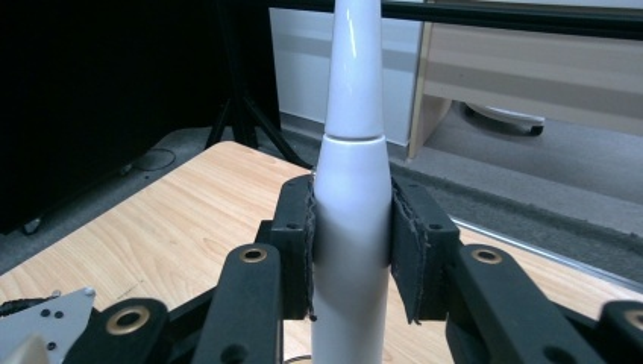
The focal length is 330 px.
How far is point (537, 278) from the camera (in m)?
0.34
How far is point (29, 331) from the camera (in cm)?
19.1
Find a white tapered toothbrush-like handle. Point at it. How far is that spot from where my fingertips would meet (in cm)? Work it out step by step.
Where the fingertips would meet: at (346, 207), depth ≈ 11.2 cm
White tapered toothbrush-like handle: at (354, 173), depth ≈ 8.4 cm
Forward = object depth - fingertip depth = 8.4 - 11.2 = -2.8 cm
Right of the fingertips ≈ 0.0 cm
Down from the fingertips ≈ -1.1 cm
Distance = √(forward² + right² + down²) = √((-2.8)² + 0.0² + (-1.1)²) = 3.0 cm
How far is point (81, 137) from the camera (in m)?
1.18
